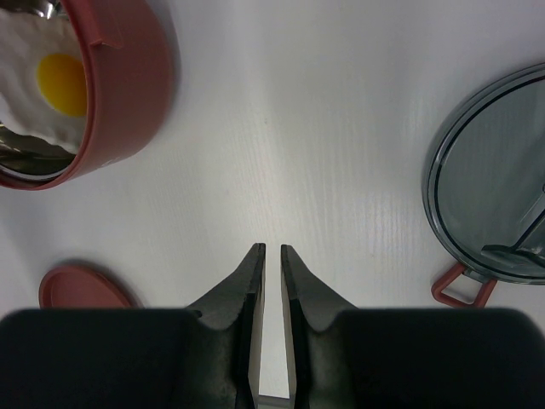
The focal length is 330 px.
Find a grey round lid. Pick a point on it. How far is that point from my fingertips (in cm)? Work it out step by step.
Where the fingertips would meet: pixel (271, 251), depth ≈ 14.9 cm
Grey round lid: pixel (485, 175), depth ≈ 21.4 cm
Forward = object depth - fingertip depth = 21.4 - 14.9 = 6.5 cm
Right of the fingertips ≈ 13.7 cm
Down from the fingertips ≈ -4.1 cm
Distance = sqrt(forward^2 + right^2 + down^2) = sqrt(6.5^2 + 13.7^2 + (-4.1)^2) = 15.7 cm
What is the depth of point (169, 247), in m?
0.316
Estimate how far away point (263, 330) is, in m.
0.323
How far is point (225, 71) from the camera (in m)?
0.242
